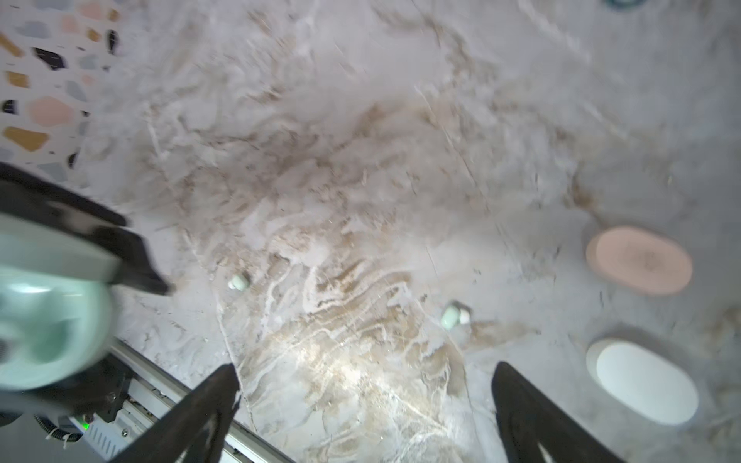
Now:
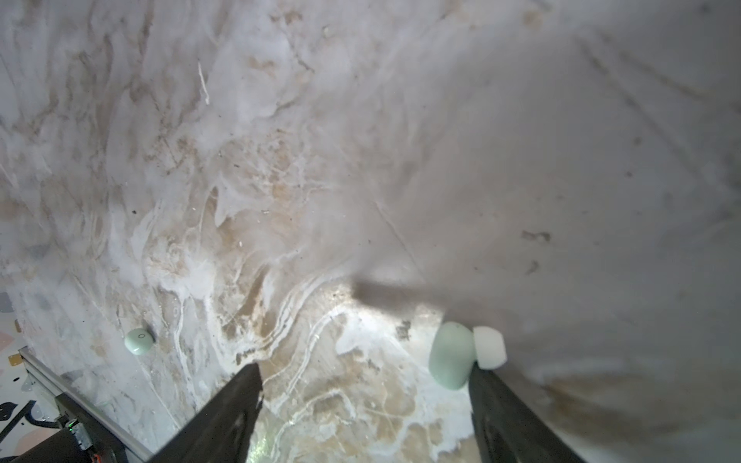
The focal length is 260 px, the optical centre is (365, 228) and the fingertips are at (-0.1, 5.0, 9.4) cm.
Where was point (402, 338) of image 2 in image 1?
[421, 301]
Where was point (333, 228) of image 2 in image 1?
[405, 251]
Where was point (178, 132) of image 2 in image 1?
[339, 188]
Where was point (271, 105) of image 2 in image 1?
[395, 198]
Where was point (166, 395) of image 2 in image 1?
[233, 326]
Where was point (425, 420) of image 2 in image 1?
[421, 340]
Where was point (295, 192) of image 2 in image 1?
[393, 232]
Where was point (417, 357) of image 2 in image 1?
[426, 310]
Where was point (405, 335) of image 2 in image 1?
[423, 300]
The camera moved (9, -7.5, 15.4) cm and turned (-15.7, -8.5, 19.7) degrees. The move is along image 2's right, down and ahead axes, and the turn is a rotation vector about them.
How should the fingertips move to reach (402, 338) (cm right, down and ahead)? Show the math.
Same point in image 1: (421, 301)
Lens distortion: small
Corrected for the turn = (421, 301) rotated by (15.7, 8.5, -19.7) degrees = (470, 201)
Shift in y = 201 - 338 = -137 px
Pixels from centre = 201 - 228 = -27 px
Depth = (focal length · move down - pixels from centre · move ahead) / shift = (260 · (-7.5) - (-27) · 15.4) / (-137) = (-1950 - (-415.8)) / (-137) = -1534.2 / (-137) = 11.2 cm
Right of the camera ≈ 1.6 cm
Down from the camera ≈ 4.4 cm
Offset = (right, down, depth) - fingertips = (1.6, 4.4, 11.2) - (-0.1, 5.0, 9.4) = (1.7, -0.6, 1.8) cm
Is that point where the fingertips would close? no
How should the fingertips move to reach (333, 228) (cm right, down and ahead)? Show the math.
Same point in image 1: (405, 251)
Lens distortion: small
Corrected for the turn = (405, 251) rotated by (15.7, 8.5, -19.7) degrees = (440, 157)
Shift in x = 440 - 333 = 107 px
Pixels from centre = 440 - 365 = 75 px
Depth = (focal length · move right - pixels from centre · move ahead) / shift = (260 · 9 - 75 · 15.4) / 107 = (2340 - 1155) / 107 = 1185 / 107 = 11.1 cm
Right of the camera = (x - centre x) · depth / focal length = (333 - 365) · 11.1 / 260 = -1.4 cm
Down from the camera = (y - centre y) · depth / focal length = (228 - 228) · 11.1 / 260 = 0.0 cm
Offset = (right, down, depth) - fingertips = (-1.4, 0.0, 11.1) - (-0.1, 5.0, 9.4) = (-1.3, -5.0, 1.7) cm
Is that point where the fingertips would close? no
